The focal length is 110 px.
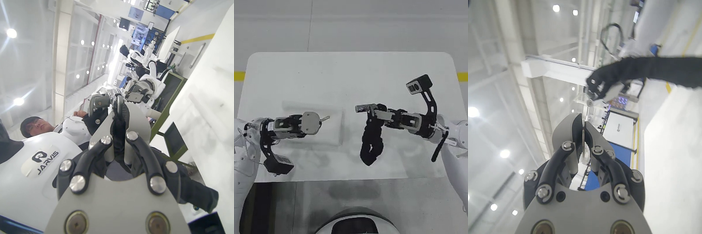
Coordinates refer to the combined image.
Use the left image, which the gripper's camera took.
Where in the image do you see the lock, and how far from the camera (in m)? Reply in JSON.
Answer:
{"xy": [99, 102], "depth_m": 0.137}

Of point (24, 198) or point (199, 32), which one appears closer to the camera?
point (24, 198)

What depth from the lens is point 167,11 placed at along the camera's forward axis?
13.210 feet

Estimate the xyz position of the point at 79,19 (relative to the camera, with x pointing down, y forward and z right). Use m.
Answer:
(-4.039, 4.063, -1.544)

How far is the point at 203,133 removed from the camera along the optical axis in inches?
13.89

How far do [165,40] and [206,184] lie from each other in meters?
2.967

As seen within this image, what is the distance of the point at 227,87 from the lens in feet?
0.969

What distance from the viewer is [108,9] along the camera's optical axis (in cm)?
430.1

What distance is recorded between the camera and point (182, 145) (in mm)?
896

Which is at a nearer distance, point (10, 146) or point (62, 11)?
point (10, 146)

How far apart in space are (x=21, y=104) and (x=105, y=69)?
15.452 feet

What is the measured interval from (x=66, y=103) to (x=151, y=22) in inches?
217.24

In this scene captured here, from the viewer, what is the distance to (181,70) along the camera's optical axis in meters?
2.338

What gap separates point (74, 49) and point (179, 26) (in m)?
4.327

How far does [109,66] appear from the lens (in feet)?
21.238

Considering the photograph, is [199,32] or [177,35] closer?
[199,32]

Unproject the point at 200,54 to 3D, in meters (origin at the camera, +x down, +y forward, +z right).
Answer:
(-1.135, 1.779, 1.532)

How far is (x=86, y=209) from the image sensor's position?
0.051 meters
